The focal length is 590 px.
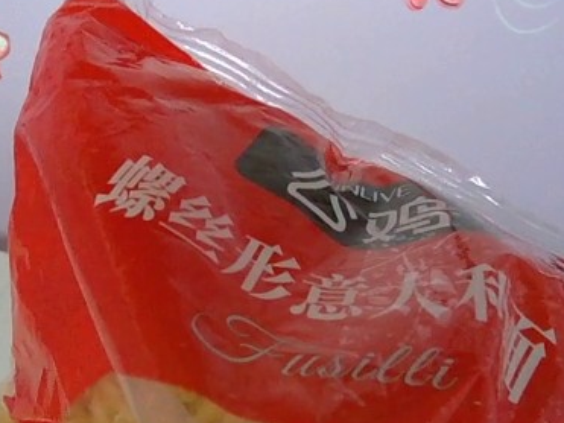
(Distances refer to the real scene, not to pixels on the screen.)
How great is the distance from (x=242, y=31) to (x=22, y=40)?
0.17 metres

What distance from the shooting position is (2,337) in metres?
0.27

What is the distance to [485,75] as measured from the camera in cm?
44.9

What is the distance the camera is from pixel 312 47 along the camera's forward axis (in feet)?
1.45

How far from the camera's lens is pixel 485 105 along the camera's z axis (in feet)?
1.50

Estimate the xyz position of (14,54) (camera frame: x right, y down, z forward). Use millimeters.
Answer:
(-203, -119, 445)

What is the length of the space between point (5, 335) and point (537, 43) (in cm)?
39.3

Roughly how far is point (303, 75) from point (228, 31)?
63 mm

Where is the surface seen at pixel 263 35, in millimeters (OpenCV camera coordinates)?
(-14, -125, 439)

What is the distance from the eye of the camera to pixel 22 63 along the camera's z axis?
1.471 feet

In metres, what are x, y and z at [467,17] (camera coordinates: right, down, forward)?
(0.126, -0.132, 0.432)

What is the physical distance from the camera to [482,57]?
0.44 m

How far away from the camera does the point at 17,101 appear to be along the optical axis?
0.46 meters

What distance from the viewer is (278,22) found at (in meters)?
0.43

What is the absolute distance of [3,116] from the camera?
0.47 metres
